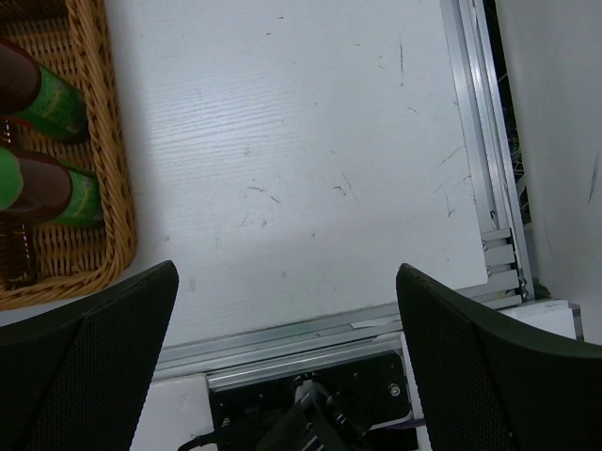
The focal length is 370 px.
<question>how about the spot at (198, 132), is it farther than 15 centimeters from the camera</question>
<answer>Yes</answer>
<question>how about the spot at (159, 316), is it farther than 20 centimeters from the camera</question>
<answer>No</answer>
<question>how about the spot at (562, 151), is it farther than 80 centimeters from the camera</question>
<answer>No</answer>
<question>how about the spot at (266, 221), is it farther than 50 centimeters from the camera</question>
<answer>No</answer>
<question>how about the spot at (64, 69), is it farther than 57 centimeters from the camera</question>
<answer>No</answer>
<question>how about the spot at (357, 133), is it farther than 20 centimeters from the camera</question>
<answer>Yes</answer>
